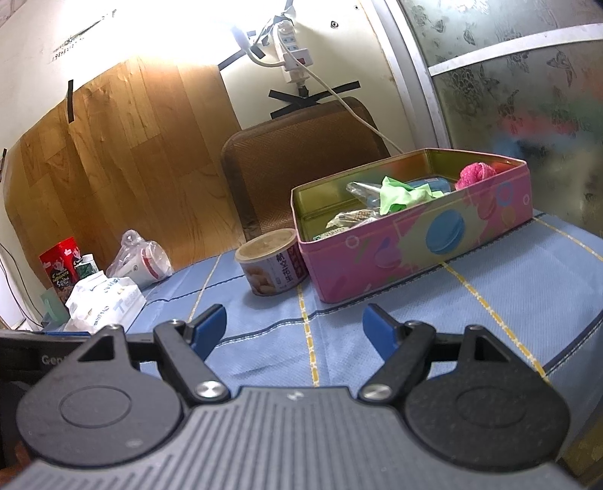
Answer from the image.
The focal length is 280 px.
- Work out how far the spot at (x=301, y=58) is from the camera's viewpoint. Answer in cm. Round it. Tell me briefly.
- 49 centimetres, roughly.
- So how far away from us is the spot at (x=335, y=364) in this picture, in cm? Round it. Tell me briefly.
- Close to 20 centimetres.
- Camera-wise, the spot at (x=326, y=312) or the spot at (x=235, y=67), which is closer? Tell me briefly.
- The spot at (x=326, y=312), it seems.
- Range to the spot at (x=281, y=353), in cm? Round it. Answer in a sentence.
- The depth is 23 centimetres.
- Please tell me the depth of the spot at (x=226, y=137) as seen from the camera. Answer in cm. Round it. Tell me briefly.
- Roughly 57 centimetres.
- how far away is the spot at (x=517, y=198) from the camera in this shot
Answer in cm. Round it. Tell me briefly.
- About 25 centimetres.
